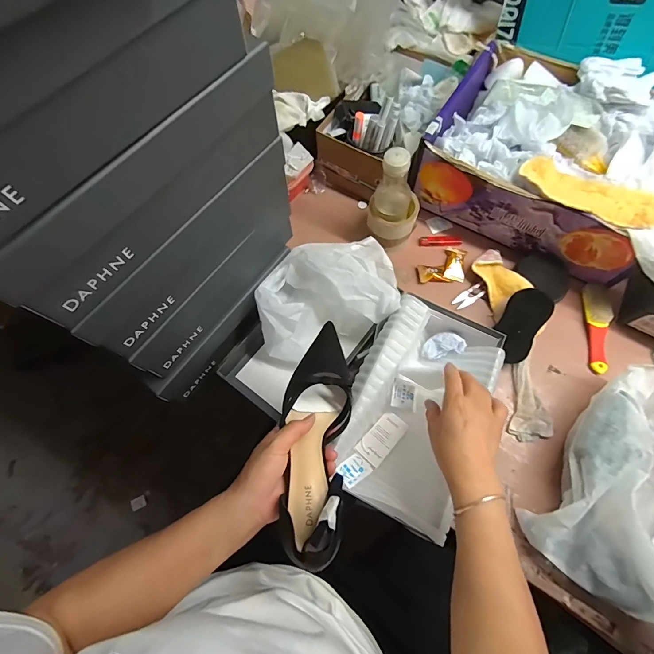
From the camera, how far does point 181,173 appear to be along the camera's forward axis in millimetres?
316

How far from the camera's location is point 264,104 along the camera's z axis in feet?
1.15

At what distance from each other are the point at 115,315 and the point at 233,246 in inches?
6.50

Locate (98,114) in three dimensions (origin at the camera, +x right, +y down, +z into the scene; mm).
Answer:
(-153, -142, 234)

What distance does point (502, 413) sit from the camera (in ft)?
1.38

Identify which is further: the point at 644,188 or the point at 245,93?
the point at 644,188

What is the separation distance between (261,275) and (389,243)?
0.25 meters

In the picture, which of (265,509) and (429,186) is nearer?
(265,509)

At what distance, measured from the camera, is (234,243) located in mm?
449

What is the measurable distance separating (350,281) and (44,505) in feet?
4.27

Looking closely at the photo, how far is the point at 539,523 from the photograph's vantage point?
0.47 m

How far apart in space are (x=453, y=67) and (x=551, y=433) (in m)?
0.70

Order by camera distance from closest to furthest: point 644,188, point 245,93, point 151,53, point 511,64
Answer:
point 151,53
point 245,93
point 644,188
point 511,64

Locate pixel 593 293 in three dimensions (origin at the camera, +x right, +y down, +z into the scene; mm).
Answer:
(463, -58, 609)

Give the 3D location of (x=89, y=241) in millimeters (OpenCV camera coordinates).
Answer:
(-188, -68, 277)

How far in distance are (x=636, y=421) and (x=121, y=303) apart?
651 mm

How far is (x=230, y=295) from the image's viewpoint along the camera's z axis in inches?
20.33

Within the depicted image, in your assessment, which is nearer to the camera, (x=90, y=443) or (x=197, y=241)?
(x=197, y=241)

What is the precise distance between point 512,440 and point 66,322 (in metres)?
0.60

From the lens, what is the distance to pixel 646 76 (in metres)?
0.58

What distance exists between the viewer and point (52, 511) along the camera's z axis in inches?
44.08

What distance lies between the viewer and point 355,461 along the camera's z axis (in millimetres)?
514

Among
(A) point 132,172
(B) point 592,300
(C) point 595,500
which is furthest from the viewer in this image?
(B) point 592,300
